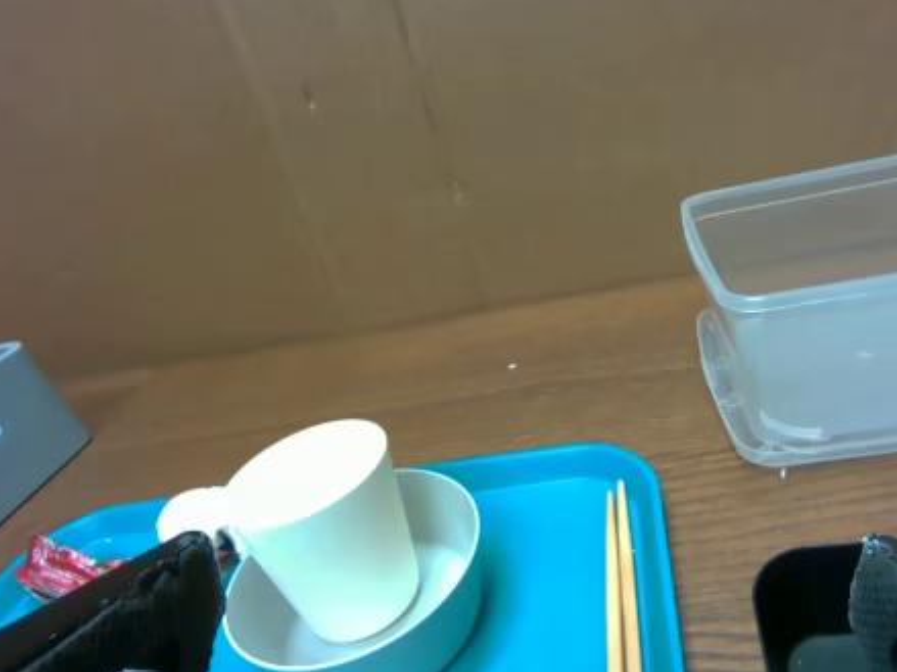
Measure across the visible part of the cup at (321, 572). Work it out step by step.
Real size ≈ 10.0 cm
Edges: (256, 456), (357, 637)
Size in the image = √((357 - 256)² + (637 - 456)²) = 207 px
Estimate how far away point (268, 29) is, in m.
0.553
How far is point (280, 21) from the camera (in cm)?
54.8
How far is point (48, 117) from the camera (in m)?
0.609
